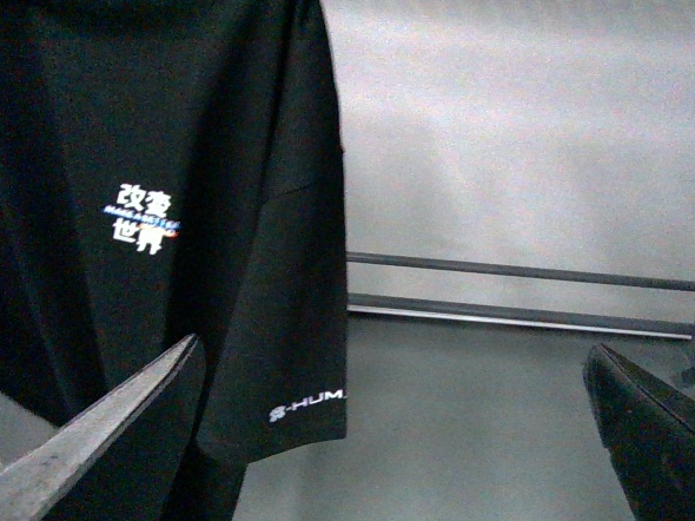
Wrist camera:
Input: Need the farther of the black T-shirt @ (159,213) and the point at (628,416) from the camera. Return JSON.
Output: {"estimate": "black T-shirt @ (159,213)"}
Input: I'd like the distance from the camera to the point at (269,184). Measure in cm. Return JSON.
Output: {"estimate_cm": 26.2}
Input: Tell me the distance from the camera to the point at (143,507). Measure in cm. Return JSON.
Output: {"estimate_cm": 7.7}
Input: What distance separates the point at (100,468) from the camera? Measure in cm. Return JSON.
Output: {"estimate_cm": 6.5}
